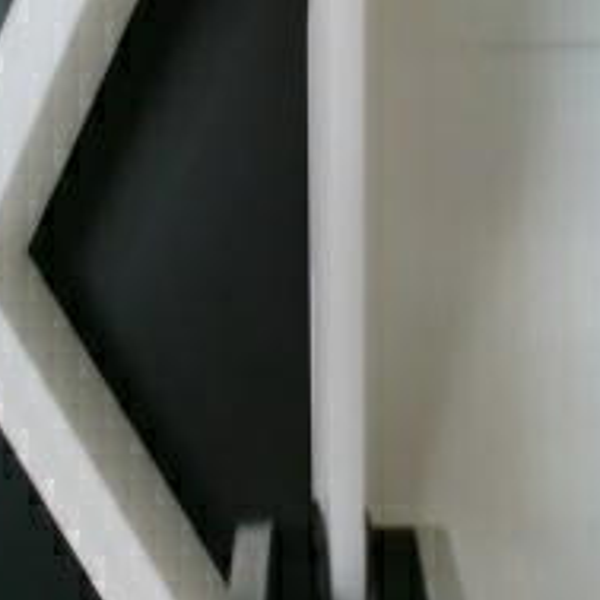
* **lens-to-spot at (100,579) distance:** 193 mm
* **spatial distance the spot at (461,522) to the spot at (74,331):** 165 mm
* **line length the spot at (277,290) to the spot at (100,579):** 91 mm
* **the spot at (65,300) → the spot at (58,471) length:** 46 mm
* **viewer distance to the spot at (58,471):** 191 mm
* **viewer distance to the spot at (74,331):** 219 mm
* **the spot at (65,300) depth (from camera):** 219 mm
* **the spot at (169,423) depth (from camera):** 217 mm
